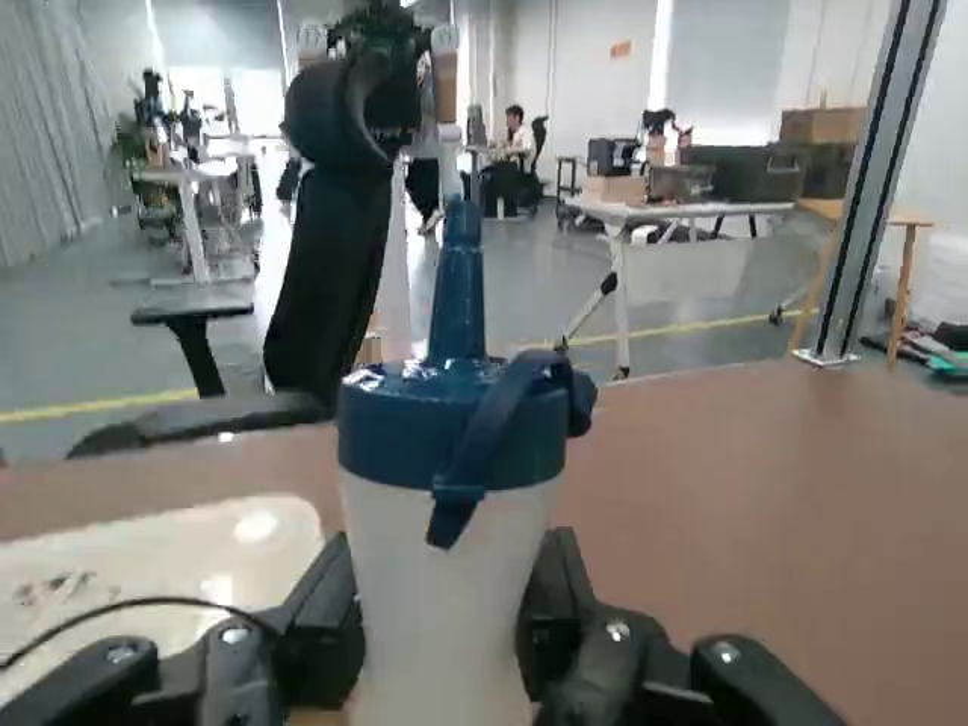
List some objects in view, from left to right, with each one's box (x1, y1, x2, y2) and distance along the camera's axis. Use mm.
1. gray curtain: [0, 0, 113, 266]; 5004 mm
2. black office chair: [68, 44, 420, 458]; 999 mm
3. white desk: [132, 159, 237, 283]; 3827 mm
4. gray curtain: [153, 0, 283, 70]; 5318 mm
5. cardboard box: [433, 53, 458, 124]; 1928 mm
6. black office chair: [519, 115, 549, 216]; 6334 mm
7. white desk: [558, 195, 794, 378]; 2322 mm
8. cardboard box: [582, 175, 646, 206]; 2393 mm
9. gray curtain: [667, 0, 790, 144]; 4871 mm
10. cardboard box: [780, 107, 867, 144]; 2593 mm
11. wooden stool: [786, 200, 933, 372]; 2374 mm

